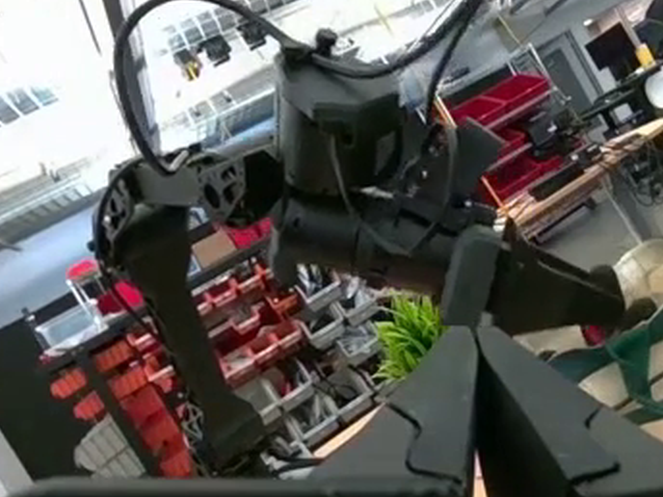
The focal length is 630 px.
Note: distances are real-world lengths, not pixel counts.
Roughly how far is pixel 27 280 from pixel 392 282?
4.85 meters

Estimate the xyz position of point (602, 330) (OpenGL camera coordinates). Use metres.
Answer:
(0.155, -0.047, -0.341)

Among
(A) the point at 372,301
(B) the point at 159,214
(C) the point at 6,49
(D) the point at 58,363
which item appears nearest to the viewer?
(B) the point at 159,214

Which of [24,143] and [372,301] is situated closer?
[372,301]

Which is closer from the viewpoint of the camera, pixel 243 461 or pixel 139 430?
pixel 243 461

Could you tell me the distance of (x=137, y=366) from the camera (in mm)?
2696

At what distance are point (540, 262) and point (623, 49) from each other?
5135mm

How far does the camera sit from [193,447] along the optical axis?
725mm

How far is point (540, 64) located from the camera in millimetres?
4778

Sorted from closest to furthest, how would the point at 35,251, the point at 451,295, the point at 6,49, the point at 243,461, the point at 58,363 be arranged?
the point at 451,295 → the point at 243,461 → the point at 58,363 → the point at 6,49 → the point at 35,251

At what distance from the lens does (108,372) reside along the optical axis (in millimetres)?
2766

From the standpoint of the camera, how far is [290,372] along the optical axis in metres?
2.41

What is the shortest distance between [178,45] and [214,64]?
26.2cm

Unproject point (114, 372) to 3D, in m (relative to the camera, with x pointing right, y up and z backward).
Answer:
(-0.904, -0.525, -2.758)

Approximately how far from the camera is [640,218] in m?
2.99

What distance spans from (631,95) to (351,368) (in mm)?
3409

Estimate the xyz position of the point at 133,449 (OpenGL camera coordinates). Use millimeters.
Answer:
(-807, -834, -2691)

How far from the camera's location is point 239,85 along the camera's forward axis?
4.53 m

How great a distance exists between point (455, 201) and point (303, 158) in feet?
0.32

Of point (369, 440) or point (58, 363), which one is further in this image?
point (58, 363)

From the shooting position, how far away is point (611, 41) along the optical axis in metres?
4.68

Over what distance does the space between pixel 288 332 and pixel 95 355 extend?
90.9 centimetres

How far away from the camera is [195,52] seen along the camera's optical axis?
4198 mm
